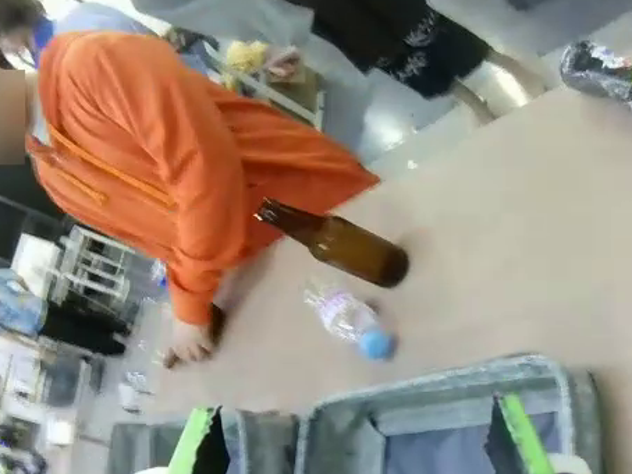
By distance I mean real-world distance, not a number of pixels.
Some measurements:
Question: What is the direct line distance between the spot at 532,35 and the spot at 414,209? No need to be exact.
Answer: around 1572 mm

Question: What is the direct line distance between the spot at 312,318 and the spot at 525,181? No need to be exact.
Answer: around 354 mm

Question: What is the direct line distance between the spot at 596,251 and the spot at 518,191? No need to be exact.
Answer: around 119 mm

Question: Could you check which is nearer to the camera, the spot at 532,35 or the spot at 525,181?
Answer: the spot at 525,181

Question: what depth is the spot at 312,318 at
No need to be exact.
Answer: around 701 mm

